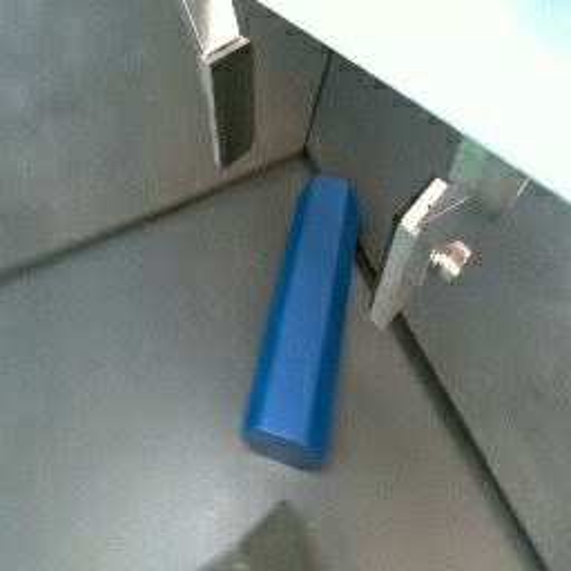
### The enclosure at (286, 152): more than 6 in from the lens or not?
Yes

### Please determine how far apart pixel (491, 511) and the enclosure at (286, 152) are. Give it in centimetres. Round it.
26 cm

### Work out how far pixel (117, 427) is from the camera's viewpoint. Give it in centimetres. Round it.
23 cm

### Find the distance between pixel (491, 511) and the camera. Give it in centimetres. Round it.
21 cm

